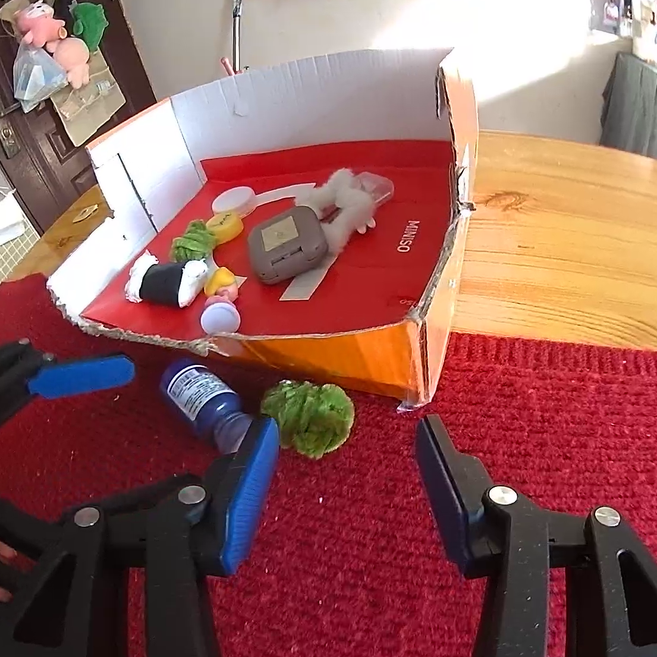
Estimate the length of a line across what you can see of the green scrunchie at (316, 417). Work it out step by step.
Actual size ≈ 2.9 cm
Opposite edges: (303, 454), (310, 383)
Size in the image = √((310 - 303)² + (454 - 383)²) = 71 px
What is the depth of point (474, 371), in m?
0.158
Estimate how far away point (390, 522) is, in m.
0.124
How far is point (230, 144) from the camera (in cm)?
31.0
